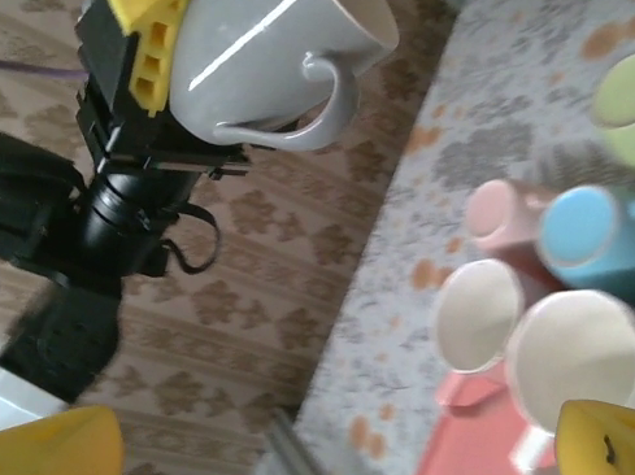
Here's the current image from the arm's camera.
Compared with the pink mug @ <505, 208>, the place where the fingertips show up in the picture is lower.
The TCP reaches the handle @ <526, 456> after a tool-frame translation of 113 mm right, 169 mm down and 141 mm forward.
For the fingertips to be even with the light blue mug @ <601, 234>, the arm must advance 204 mm.
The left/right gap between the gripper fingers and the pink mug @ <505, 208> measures 131 mm right.
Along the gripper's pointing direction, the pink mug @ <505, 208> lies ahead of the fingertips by 283 mm.
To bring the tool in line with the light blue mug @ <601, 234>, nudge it right.
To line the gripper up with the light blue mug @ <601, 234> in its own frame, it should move 163 mm right and 56 mm down.
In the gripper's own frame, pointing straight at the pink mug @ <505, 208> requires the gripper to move down.
